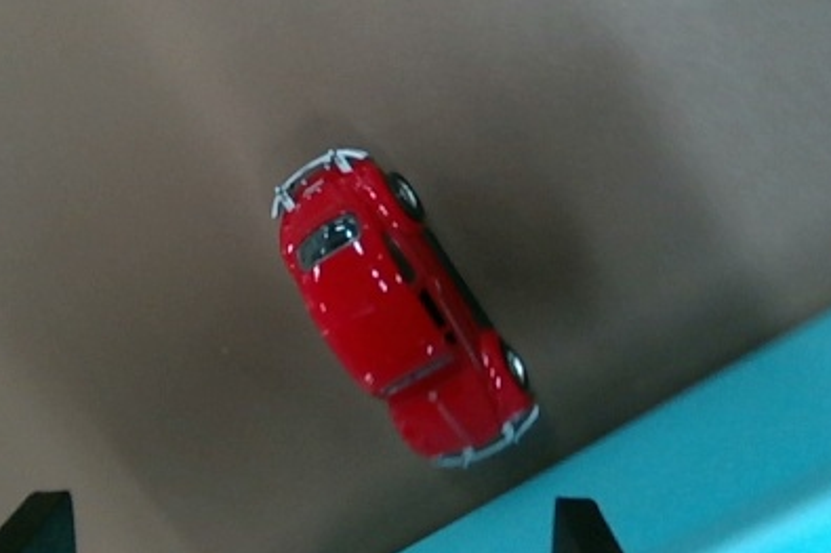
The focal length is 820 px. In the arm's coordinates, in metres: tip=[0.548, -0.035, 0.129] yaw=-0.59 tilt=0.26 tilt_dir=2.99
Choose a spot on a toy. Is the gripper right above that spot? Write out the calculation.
Toy: at (392, 303)
Going straight down, the gripper lands at: (409, 348)
Gap right in the picture ≈ -0.006 m
Gap up in the picture ≈ 0.014 m
Picture right, in the arm's axes = (cos(yaw), sin(yaw)) = (cos(-0.59), sin(-0.59)) = (0.831, -0.556)
Picture up, in the arm's axes = (-sin(yaw), cos(yaw)) = (0.556, 0.831)
Move = gap right × picture right + gap up × picture up = -0.006 × (0.831, -0.556) + 0.014 × (0.556, 0.831) = (0.003, 0.015) m
Target = tip + move = (0.548, -0.035) + (0.003, 0.015) = (0.551, -0.020) m
Length of the move = √(0.003² + 0.015²) = 0.015 m
Lined up (within 0.02 m)? 0.015 < 0.02, so yes
